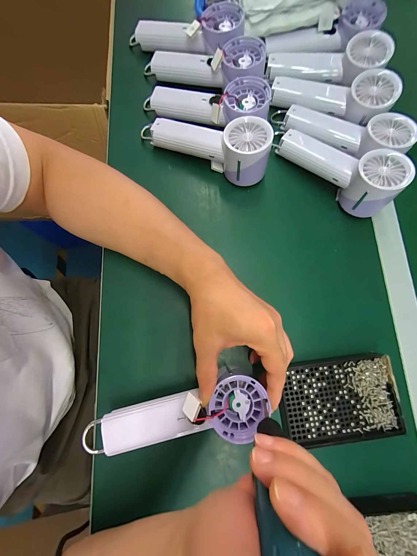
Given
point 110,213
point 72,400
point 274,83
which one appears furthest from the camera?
point 72,400

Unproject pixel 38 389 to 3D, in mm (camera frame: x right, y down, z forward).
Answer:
(-226, 148, 300)

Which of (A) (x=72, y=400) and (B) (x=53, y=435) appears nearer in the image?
(B) (x=53, y=435)

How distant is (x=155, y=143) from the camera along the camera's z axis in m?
0.338

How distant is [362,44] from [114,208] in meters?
0.424

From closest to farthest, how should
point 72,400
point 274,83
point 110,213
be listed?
point 110,213 → point 274,83 → point 72,400

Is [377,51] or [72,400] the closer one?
[377,51]

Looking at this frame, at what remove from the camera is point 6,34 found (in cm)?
59.5

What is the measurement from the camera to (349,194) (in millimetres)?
310

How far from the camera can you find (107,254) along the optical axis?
0.993 ft

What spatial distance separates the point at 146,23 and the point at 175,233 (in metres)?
0.404

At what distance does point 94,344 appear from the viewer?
15.71 inches

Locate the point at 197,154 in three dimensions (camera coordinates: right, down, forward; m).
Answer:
(-0.016, -0.178, 0.325)

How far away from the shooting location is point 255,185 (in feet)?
1.109

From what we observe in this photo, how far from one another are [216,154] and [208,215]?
0.082m

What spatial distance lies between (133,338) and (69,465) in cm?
26.3

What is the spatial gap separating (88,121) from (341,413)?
1.874ft

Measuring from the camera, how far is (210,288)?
22.2cm

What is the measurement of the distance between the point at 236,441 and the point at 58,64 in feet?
3.263

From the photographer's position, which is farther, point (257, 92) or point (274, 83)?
point (274, 83)

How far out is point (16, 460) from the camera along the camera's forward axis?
0.273 metres

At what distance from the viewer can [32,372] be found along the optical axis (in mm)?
299

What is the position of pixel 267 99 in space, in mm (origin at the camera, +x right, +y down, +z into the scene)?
(79, -237, 300)
